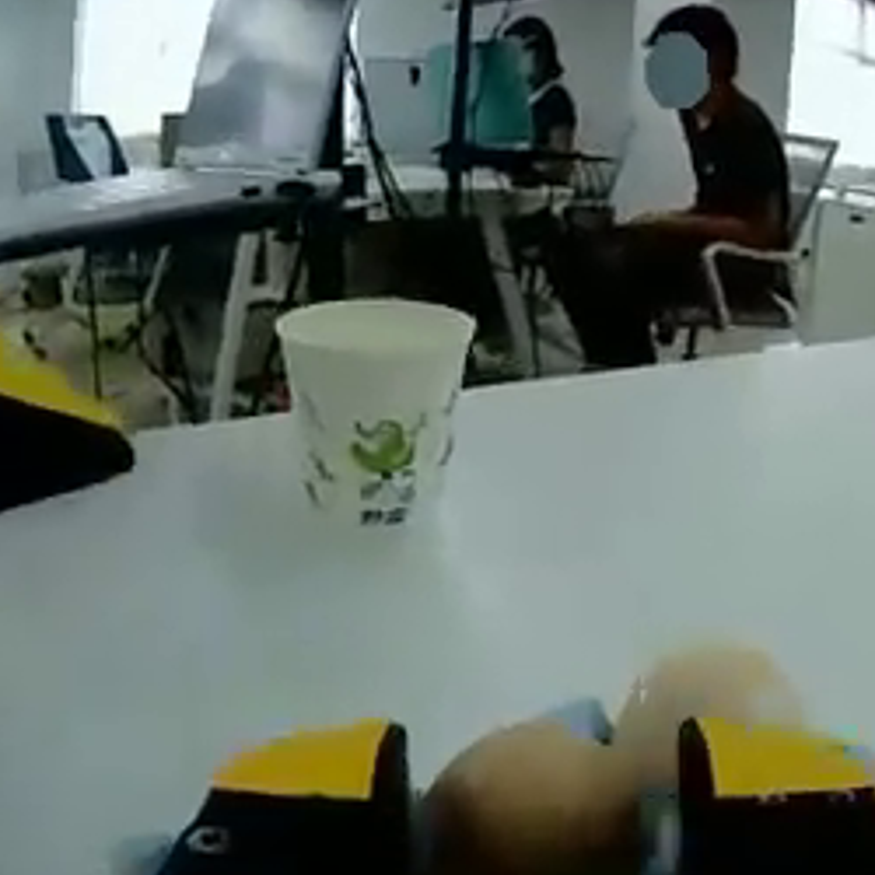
<question>is the paper cup thinner than 3 centimeters across
Return JSON.</question>
<answer>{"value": false}</answer>
<question>Let me know the depth of the paper cup. [cm] Return JSON.</question>
<answer>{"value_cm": 24.0}</answer>
<question>Estimate depth: the egg at (x=533, y=834). [cm] Return JSON.</question>
<answer>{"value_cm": 10.3}</answer>
